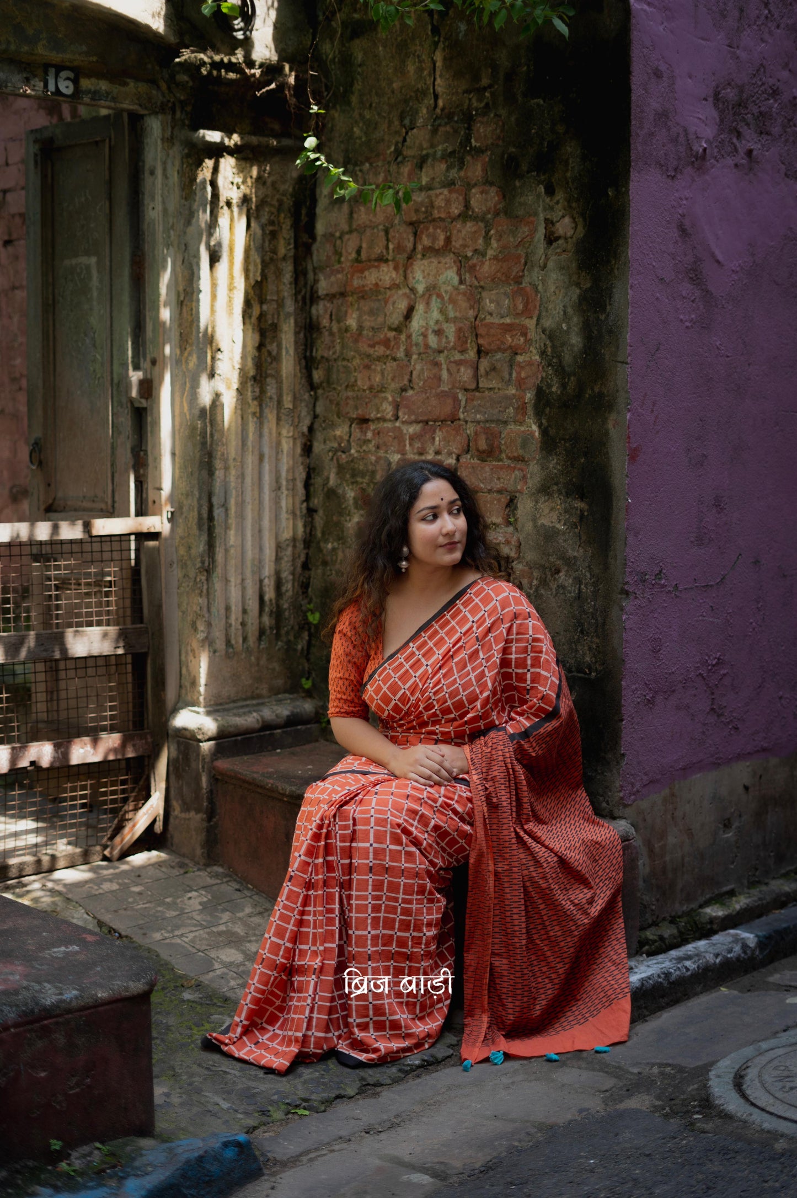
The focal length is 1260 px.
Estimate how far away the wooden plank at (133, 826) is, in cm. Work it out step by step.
Edges: (161, 797), (108, 858)
Actual span ≈ 30.7 cm
Span in the image = sqrt((161 - 108)^2 + (858 - 797)^2) = 81 px
Depth = focal length * actual span / span in the image = 1260 * 30.7 / 81 = 477.6 cm
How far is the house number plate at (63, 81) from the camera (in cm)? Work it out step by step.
Edges: (45, 81), (77, 81)
Actual span ≈ 10.9 cm
Span in the image = 77 - 45 = 32 px
Depth = focal length * actual span / span in the image = 1260 * 10.9 / 32 = 429.2 cm
